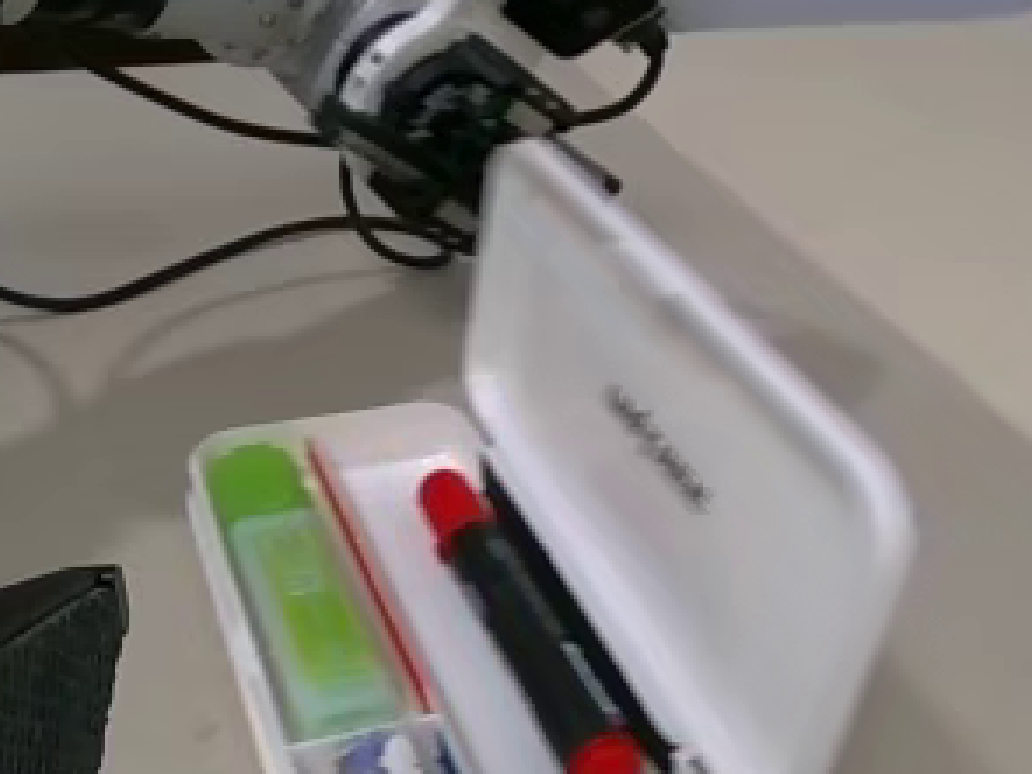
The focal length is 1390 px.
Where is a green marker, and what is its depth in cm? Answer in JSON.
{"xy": [334, 677], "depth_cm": 32.9}
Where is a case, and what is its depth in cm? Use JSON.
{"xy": [711, 513], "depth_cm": 30.4}
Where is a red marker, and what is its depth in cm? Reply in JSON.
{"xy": [550, 663], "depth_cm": 32.4}
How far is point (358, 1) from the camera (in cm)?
46.0
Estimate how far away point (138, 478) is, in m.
0.412
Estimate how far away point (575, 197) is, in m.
0.350
